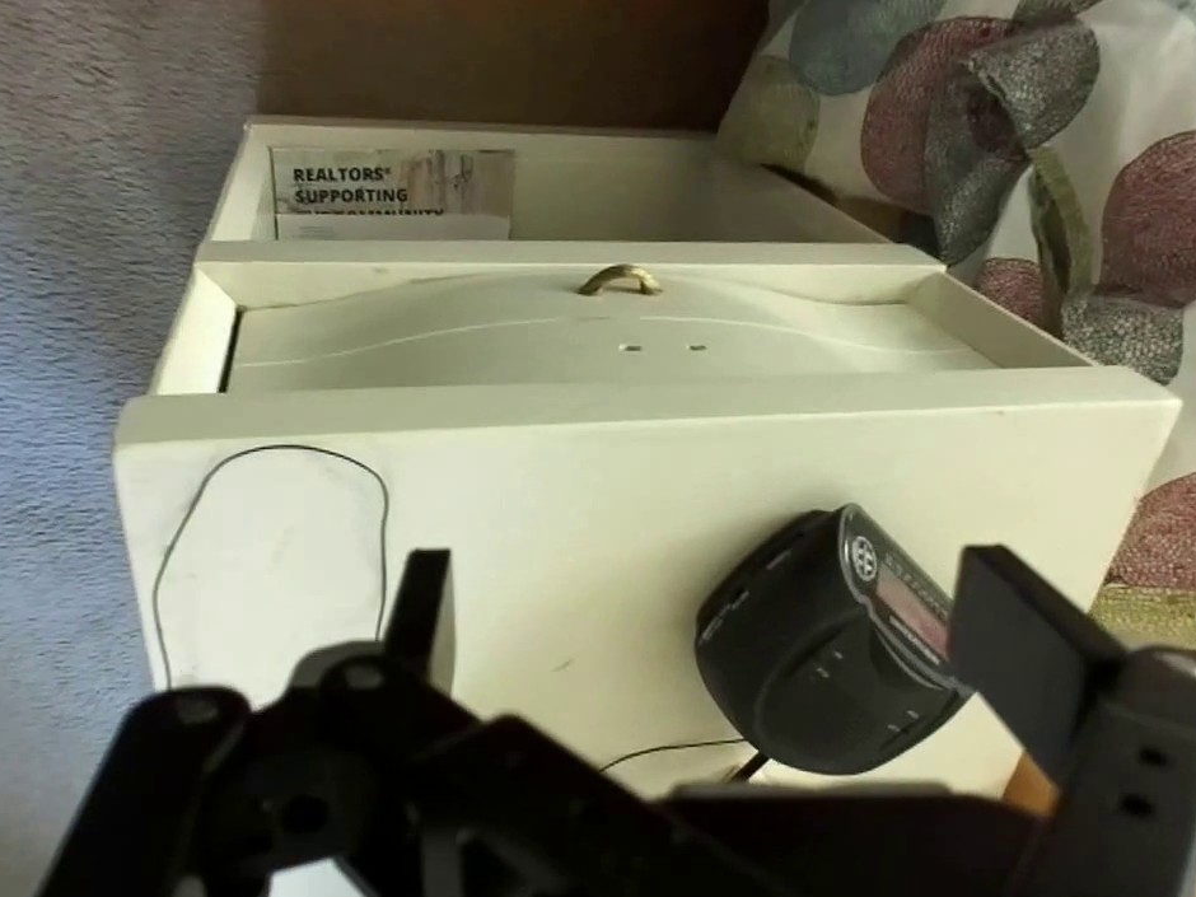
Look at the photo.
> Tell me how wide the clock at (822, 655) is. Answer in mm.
111 millimeters
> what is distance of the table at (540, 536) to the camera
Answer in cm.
39 centimeters
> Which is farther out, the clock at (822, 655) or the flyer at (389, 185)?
the flyer
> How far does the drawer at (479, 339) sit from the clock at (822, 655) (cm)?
24 centimeters
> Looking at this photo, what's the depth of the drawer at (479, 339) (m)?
0.50 meters
